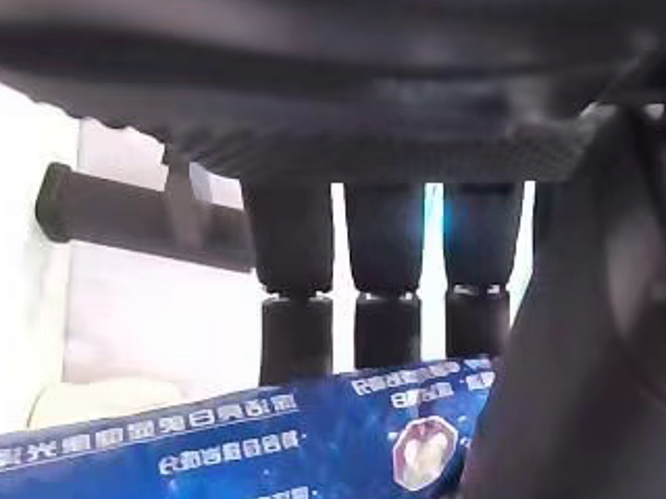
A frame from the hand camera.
[request] Does the camera see the spot at pixel (585, 493) at a greater distance than the spot at pixel (134, 348)?
(A) No (B) Yes
[reply] (A)
[request] Does the camera see the spot at pixel (167, 302) at a greater distance than the spot at pixel (402, 406)?
(A) No (B) Yes
[reply] (B)
[request] Does the camera see the spot at pixel (159, 364) at a greater distance than the spot at pixel (363, 192)?
(A) No (B) Yes
[reply] (B)
